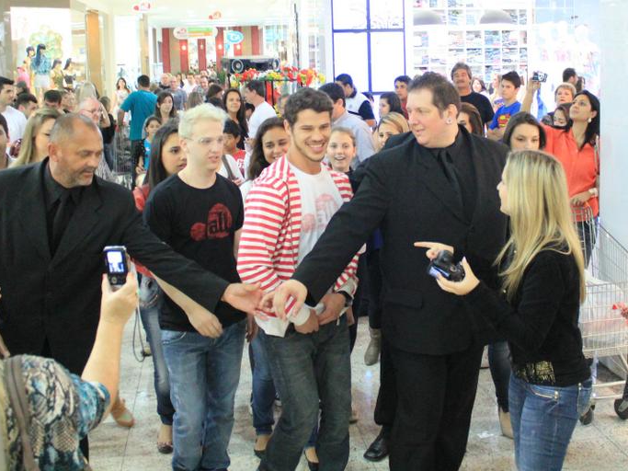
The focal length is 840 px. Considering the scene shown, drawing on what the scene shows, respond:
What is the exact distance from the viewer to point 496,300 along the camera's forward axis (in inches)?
116

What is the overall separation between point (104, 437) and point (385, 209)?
234cm

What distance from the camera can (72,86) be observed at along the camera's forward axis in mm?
19110

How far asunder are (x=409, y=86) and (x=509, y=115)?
520 cm

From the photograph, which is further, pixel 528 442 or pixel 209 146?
pixel 209 146

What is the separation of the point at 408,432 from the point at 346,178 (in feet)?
3.63

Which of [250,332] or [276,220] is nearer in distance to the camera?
[276,220]

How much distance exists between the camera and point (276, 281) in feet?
11.0

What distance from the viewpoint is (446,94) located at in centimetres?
343

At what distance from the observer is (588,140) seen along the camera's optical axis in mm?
6078

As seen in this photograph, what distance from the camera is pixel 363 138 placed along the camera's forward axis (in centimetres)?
722

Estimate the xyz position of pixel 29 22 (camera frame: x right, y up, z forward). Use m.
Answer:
(-6.33, 4.74, 18.76)

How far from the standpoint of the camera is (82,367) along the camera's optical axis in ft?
11.1

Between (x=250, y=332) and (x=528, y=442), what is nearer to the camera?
(x=528, y=442)

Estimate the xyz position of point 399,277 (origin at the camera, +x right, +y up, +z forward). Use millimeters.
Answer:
(342, -167, 3383)

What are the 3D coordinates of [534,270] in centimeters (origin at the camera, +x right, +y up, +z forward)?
(76, -12, 291)

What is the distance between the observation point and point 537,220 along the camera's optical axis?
293cm

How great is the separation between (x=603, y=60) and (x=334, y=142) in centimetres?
198

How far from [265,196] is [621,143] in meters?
3.05

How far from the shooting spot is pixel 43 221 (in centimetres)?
328

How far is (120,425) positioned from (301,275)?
2152 millimetres
